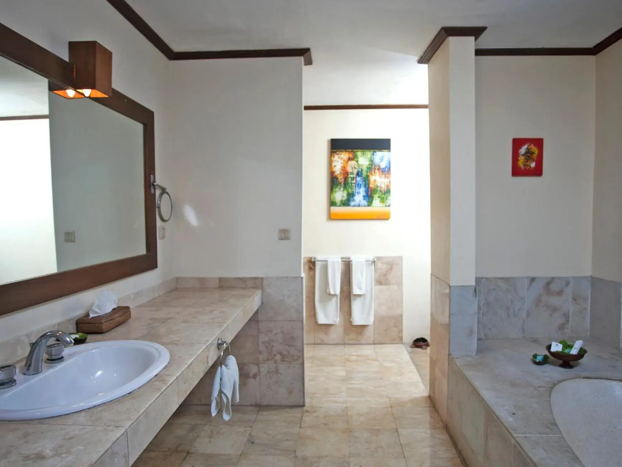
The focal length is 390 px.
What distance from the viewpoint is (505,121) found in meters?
2.64

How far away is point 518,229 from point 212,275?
2.15 m

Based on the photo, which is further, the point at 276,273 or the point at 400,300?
the point at 400,300

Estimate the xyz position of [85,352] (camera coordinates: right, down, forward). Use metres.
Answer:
(-0.82, 0.44, 1.43)

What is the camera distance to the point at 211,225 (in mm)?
2732

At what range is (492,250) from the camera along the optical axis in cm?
267

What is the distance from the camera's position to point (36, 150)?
152 centimetres

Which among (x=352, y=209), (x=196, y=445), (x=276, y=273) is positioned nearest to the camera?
(x=196, y=445)

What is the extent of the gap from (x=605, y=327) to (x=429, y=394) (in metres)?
1.24

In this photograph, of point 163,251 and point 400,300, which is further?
point 400,300

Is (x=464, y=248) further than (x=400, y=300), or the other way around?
(x=400, y=300)

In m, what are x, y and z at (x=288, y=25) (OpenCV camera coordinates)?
(-0.13, -1.23, 2.31)

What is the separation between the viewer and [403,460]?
84.0 inches

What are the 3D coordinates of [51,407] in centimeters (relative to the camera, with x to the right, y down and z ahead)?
(-67, 45, 101)

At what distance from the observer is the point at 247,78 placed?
8.84 ft

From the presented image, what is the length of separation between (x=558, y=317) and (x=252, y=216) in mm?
2237

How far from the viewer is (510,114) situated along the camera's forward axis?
8.66ft

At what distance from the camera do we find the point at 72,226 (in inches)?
66.8

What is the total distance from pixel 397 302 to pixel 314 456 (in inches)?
84.5

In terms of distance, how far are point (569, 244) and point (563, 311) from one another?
1.54 feet

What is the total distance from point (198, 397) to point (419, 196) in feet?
9.01

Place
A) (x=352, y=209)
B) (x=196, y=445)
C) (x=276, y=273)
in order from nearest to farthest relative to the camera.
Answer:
1. (x=196, y=445)
2. (x=276, y=273)
3. (x=352, y=209)

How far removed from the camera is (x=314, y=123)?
13.0 ft
